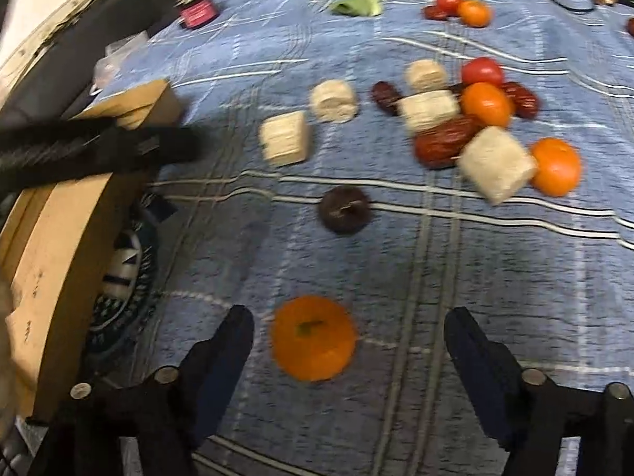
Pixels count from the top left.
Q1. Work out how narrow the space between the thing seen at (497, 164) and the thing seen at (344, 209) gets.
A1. Around 0.049 meters

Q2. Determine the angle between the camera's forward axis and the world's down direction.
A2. Around 32 deg

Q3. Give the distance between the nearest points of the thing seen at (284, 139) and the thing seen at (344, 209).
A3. Around 0.041 meters

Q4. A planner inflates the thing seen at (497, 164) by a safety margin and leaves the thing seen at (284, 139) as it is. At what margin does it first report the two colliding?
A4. Around 0.091 meters

